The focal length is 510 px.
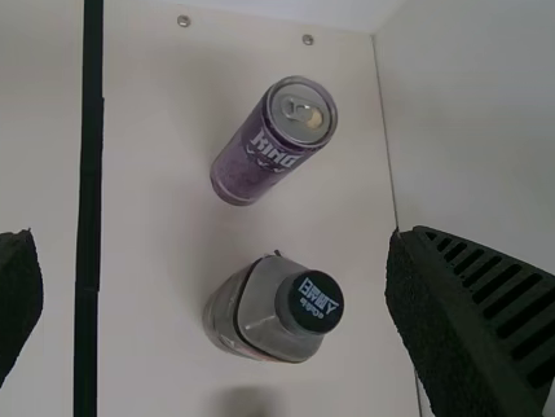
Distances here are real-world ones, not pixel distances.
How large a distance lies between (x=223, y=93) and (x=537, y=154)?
0.943 feet

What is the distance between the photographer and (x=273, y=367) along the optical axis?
45.7cm

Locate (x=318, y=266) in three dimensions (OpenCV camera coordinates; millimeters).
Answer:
(40, 56, 500)

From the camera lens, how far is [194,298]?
1.464 feet

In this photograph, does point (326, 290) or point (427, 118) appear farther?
point (427, 118)

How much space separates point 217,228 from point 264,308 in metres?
0.156

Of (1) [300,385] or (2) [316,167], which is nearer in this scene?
(1) [300,385]

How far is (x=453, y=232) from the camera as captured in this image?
0.476 metres

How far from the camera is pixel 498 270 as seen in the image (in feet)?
0.304

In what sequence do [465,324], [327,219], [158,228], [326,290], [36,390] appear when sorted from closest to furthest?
[465,324]
[326,290]
[36,390]
[158,228]
[327,219]

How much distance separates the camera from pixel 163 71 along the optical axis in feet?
1.617

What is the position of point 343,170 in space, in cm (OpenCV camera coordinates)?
(6.9, -4.0, 54.0)

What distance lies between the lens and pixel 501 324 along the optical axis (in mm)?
81

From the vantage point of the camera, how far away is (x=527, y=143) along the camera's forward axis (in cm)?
40.2

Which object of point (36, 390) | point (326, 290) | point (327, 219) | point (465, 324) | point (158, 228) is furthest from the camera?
point (327, 219)

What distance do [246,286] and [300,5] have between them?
0.338 meters

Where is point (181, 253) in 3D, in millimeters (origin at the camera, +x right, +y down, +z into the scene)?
(-86, 40, 453)

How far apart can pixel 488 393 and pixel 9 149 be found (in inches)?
17.34

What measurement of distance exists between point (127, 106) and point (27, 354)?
232 millimetres

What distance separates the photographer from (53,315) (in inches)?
15.74

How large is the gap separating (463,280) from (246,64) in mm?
472

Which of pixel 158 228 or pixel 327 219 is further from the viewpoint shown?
pixel 327 219

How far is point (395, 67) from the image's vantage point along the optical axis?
563 mm
